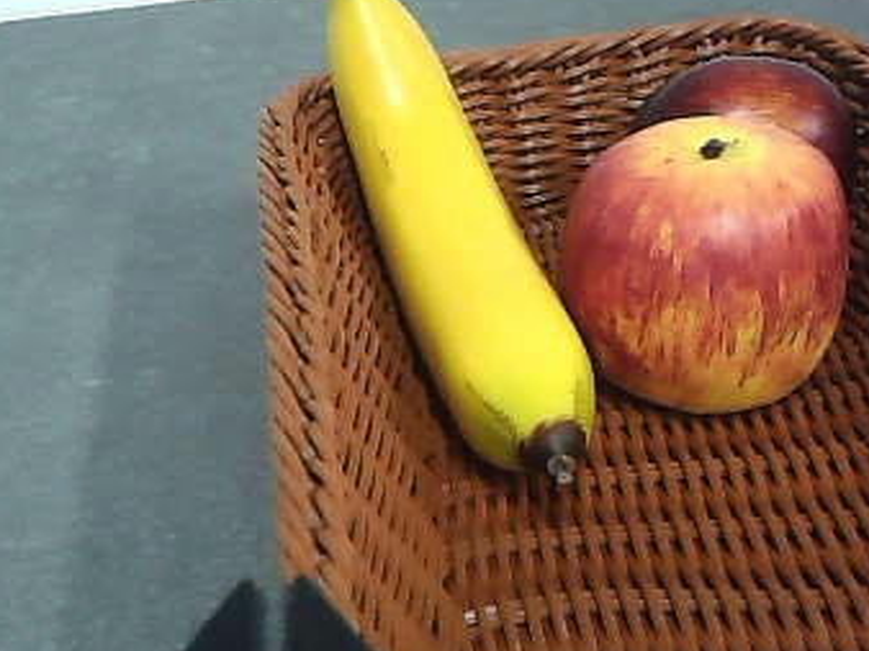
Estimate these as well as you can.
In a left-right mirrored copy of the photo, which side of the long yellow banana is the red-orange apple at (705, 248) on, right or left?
left
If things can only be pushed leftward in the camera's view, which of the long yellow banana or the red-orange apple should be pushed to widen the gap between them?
the long yellow banana
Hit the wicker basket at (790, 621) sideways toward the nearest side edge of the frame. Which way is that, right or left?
right
